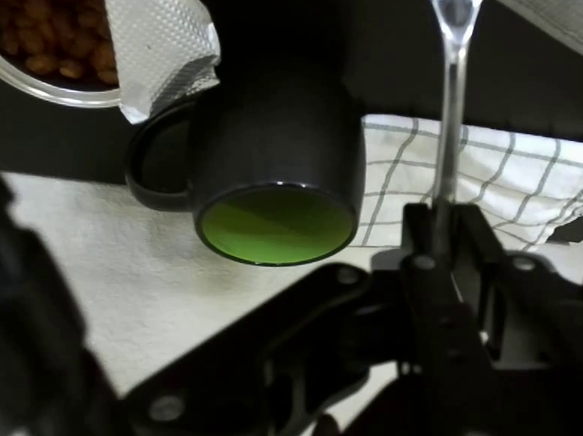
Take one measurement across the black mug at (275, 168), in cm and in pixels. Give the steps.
Actual span ≈ 11.5 cm
Edges: (194, 224), (359, 112)
Apparent span = sqrt((359 - 194)^2 + (224 - 112)^2) = 199 px
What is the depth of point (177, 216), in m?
0.443
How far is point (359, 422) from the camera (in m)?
0.084
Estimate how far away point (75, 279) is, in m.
0.395
